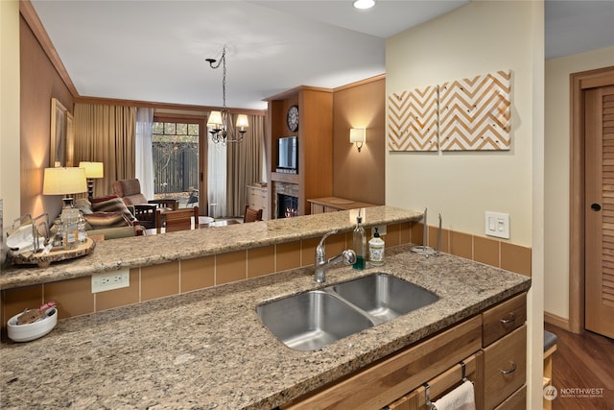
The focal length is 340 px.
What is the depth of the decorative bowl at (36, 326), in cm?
97.9
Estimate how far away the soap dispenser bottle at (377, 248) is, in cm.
169.4
